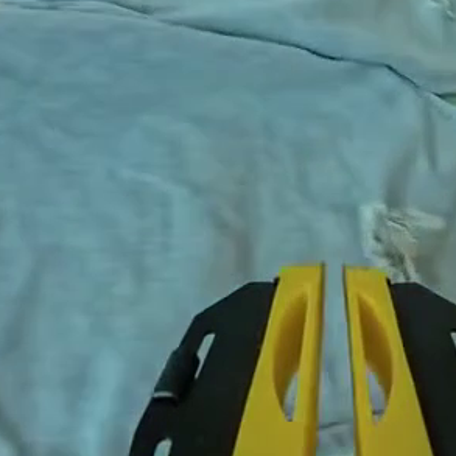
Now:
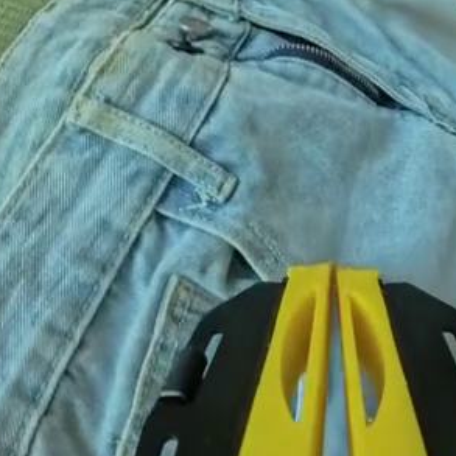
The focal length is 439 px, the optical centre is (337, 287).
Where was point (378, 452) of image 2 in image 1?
moved
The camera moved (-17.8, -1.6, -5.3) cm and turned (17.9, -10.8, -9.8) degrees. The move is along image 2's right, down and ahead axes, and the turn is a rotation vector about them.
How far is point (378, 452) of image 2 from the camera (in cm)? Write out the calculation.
Match in image 1: it moved, so can't triangulate
Depth ~ 7.4 cm
